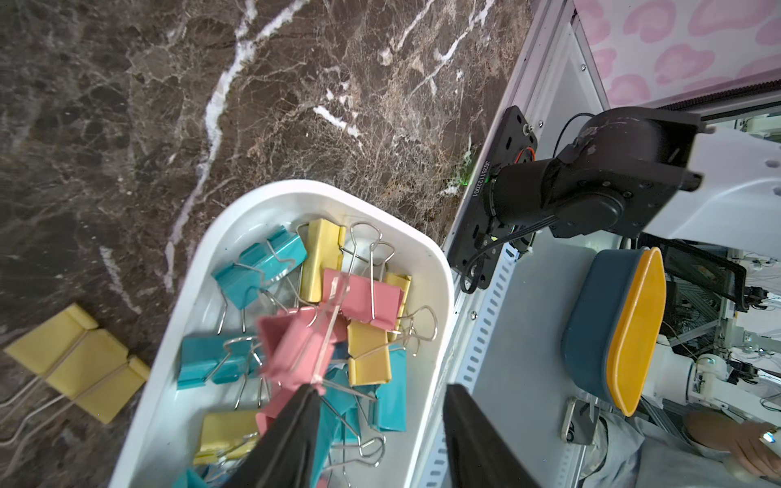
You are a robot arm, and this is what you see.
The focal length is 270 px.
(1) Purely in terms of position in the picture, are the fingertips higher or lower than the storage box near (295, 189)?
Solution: Lower
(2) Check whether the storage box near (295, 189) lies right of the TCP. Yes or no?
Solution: No
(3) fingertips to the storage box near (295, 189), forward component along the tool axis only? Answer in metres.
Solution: 0.064
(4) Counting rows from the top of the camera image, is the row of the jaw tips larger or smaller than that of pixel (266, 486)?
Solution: Smaller
